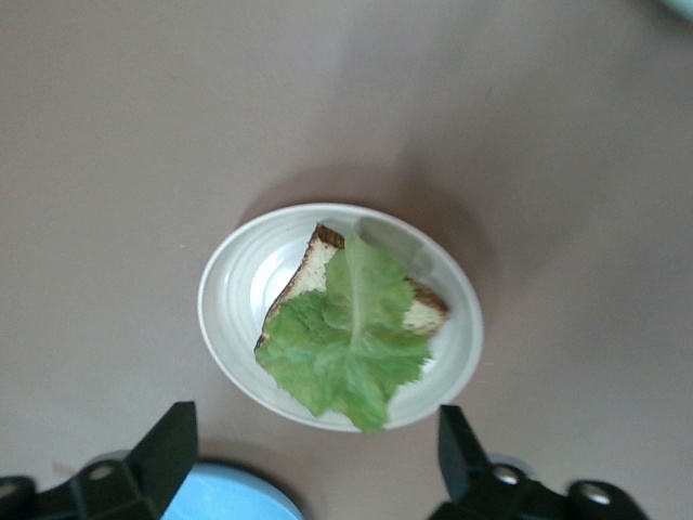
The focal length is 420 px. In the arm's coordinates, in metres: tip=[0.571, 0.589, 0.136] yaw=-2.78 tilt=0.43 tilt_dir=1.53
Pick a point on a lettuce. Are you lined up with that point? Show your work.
Lettuce: pixel (347, 348)
Going straight down, the gripper lands at: (353, 295)
Gap right in the image ≈ -0.002 m
Gap up in the image ≈ -0.028 m
Image right, in the arm's axes = (cos(yaw), sin(yaw)) = (cos(-2.78), sin(-2.78)) = (-0.935, -0.354)
Image up, in the arm's axes = (-sin(yaw), cos(yaw)) = (0.354, -0.935)
Move = gap right · image right + gap up · image up = -0.002 · (-0.935, -0.354) + (-0.028) · (0.354, -0.935) = (-0.008, 0.027) m
Target = tip + move = (0.571, 0.589) + (-0.008, 0.027) = (0.563, 0.616) m
Length of the move = √((-0.008)² + 0.027²) = 0.028 m
Lined up (within 0.02 m)? 0.028 ≥ 0.02, so no
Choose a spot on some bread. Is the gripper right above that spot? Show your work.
Bread: pixel (314, 265)
Going straight down, the gripper lands at: (353, 295)
Gap right in the image ≈ -0.032 m
Gap up in the image ≈ -0.006 m (measured in the arm's xy plane; from this camera angle, the point appears above the landing spot)
Image right, in the arm's axes = (cos(yaw), sin(yaw)) = (cos(-2.78), sin(-2.78)) = (-0.935, -0.354)
Image up, in the arm's axes = (-sin(yaw), cos(yaw)) = (0.354, -0.935)
Move = gap right · image right + gap up · image up = -0.032 · (-0.935, -0.354) + (-0.006) · (0.354, -0.935) = (0.028, 0.017) m
Target = tip + move = (0.571, 0.589) + (0.028, 0.017) = (0.599, 0.606) m
Length of the move = √(0.028² + 0.017²) = 0.033 m
Lined up (within 0.02 m)? 0.033 ≥ 0.02, so no
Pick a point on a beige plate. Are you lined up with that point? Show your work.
Beige plate: pixel (232, 313)
Going straight down, the gripper lands at: (353, 295)
Gap right in the image ≈ -0.100 m
Gap up in the image ≈ -0.054 m
Image right, in the arm's axes = (cos(yaw), sin(yaw)) = (cos(-2.78), sin(-2.78)) = (-0.935, -0.354)
Image up, in the arm's axes = (-sin(yaw), cos(yaw)) = (0.354, -0.935)
Move = gap right · image right + gap up · image up = -0.100 · (-0.935, -0.354) + (-0.054) · (0.354, -0.935) = (0.074, 0.086) m
Target = tip + move = (0.571, 0.589) + (0.074, 0.086) = (0.645, 0.675) m
Length of the move = √(0.074² + 0.086²) = 0.113 m
Lined up (within 0.02 m)? 0.113 ≥ 0.02, so no
